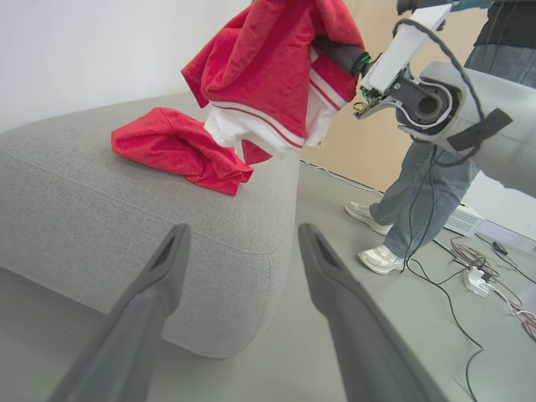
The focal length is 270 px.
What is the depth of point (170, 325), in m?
0.421
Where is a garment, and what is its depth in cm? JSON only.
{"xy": [529, 66], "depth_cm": 63.9}
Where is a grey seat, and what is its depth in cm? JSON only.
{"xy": [77, 210], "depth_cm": 38.7}
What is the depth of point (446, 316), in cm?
92.2
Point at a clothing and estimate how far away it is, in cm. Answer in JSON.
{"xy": [164, 140], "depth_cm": 40.4}
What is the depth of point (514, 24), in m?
0.653
